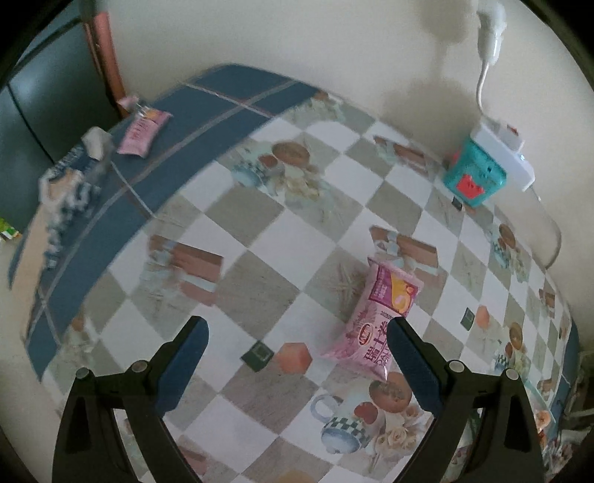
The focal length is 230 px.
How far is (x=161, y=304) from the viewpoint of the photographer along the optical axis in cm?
18.9

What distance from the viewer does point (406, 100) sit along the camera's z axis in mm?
280

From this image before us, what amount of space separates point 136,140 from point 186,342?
1.016 ft

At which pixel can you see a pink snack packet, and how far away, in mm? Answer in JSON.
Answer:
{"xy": [375, 321], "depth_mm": 168}

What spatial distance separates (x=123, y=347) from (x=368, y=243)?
0.278 m

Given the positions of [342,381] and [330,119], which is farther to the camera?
[330,119]

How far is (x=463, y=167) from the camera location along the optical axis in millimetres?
242

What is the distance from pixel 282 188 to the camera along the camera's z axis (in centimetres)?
25.0

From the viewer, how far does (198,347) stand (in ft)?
0.301

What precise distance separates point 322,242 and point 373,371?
133 millimetres

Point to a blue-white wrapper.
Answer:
(67, 182)

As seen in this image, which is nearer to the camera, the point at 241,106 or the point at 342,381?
the point at 342,381

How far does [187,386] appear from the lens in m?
0.164

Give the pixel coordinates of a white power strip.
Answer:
(501,149)

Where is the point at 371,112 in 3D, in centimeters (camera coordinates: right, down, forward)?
(13.4, -25.4, 33.2)

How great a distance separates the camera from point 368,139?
30.4 centimetres

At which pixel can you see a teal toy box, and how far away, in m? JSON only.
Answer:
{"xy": [475, 178], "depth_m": 0.236}

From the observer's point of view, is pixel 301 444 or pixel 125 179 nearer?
pixel 301 444

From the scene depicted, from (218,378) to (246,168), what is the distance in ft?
0.749

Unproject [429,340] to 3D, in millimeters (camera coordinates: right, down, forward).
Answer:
(141, 90, 199)

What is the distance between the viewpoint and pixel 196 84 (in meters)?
0.342
